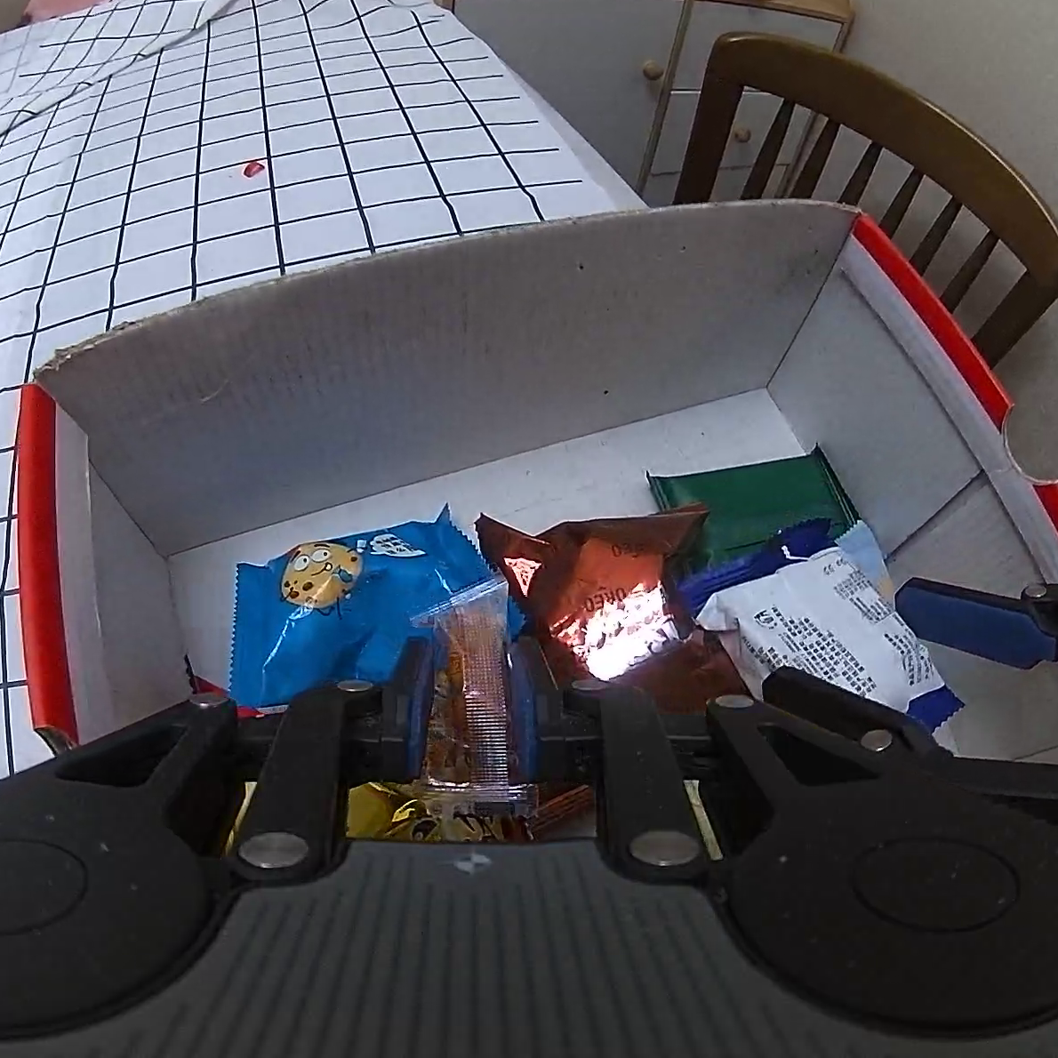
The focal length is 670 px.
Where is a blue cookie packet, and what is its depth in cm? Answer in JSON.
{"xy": [332, 610], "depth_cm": 18.5}
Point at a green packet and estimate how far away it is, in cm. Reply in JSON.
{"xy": [751, 501], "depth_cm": 24.6}
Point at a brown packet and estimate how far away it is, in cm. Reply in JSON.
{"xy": [593, 586], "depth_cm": 18.3}
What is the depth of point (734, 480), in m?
0.25
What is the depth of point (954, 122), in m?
0.46
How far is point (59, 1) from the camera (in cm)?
52.3
